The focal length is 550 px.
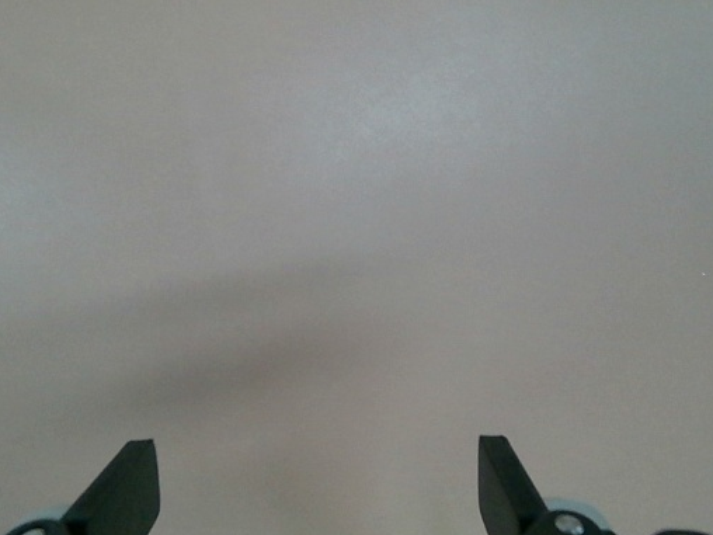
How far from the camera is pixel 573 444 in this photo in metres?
0.684

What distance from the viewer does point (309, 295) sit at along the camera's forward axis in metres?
0.649

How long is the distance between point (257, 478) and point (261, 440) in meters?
0.050

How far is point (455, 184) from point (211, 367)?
0.365 m

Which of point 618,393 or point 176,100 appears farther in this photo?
point 618,393

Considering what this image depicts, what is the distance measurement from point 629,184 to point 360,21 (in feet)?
1.209

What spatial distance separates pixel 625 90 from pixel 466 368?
377 mm

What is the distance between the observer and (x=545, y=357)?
2.189ft

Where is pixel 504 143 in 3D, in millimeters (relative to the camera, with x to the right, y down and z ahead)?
(173, -144, 629)

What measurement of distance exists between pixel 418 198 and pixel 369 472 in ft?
1.129

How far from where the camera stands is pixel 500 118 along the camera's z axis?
624mm

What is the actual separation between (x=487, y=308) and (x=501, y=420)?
0.144 metres

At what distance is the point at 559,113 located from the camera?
2.050 ft

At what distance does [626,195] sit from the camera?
0.640 metres

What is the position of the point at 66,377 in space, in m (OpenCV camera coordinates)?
(-0.351, 0.133, 0.657)

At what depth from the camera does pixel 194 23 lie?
602 millimetres

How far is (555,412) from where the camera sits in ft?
2.223

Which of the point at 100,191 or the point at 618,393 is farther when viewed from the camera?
the point at 618,393

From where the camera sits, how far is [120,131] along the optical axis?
61.7 centimetres

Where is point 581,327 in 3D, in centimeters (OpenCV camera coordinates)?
(27.4, 7.3, 66.3)
